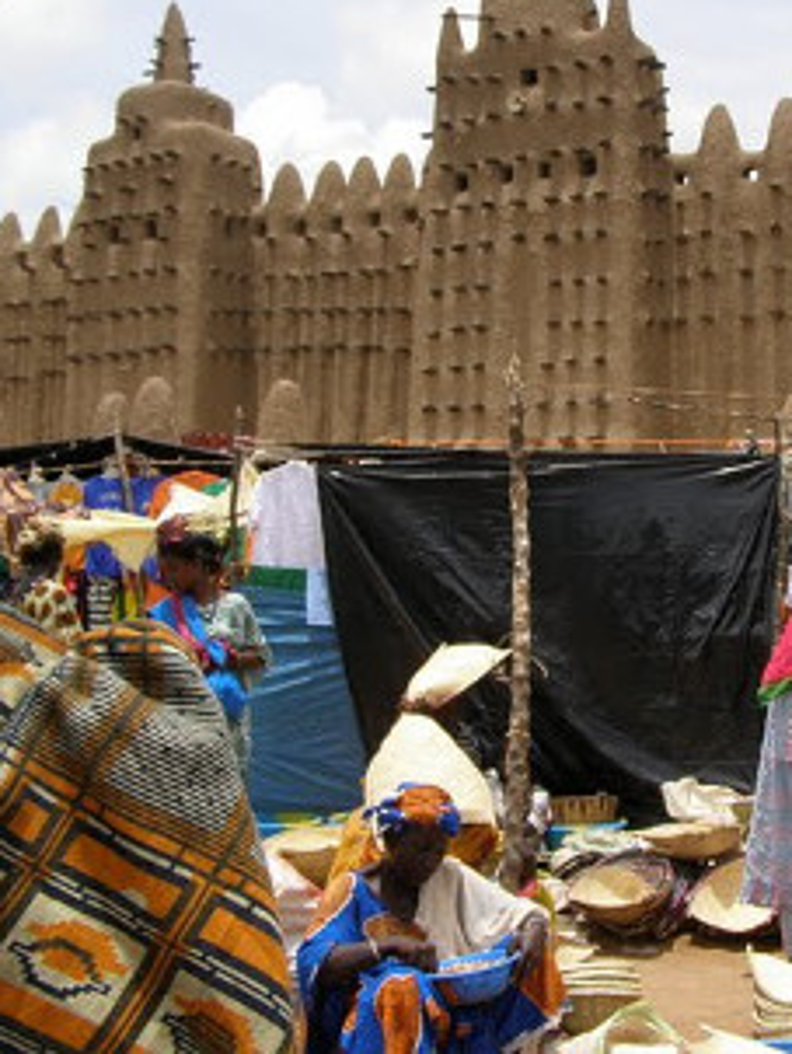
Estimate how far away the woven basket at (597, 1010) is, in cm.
610.2
